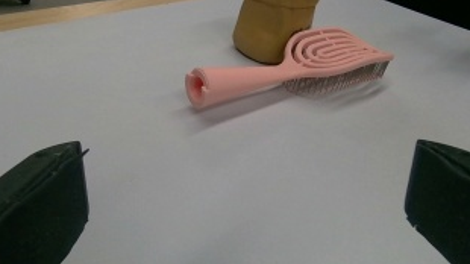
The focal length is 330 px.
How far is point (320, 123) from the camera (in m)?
0.275
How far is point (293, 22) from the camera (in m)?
0.319
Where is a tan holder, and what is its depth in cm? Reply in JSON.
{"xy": [276, 11], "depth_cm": 31.1}
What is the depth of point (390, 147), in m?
0.261
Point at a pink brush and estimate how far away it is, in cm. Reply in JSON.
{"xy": [332, 61], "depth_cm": 29.7}
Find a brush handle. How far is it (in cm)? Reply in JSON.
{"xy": [216, 84], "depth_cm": 24.3}
